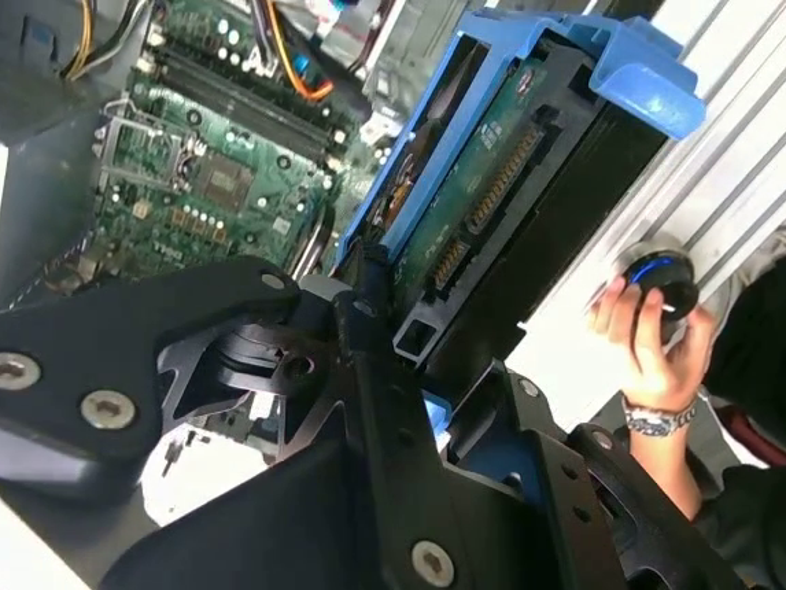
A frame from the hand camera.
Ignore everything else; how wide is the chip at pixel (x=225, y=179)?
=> That'd be about 0.040 m.
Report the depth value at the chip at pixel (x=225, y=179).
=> Depth: 0.442 m.
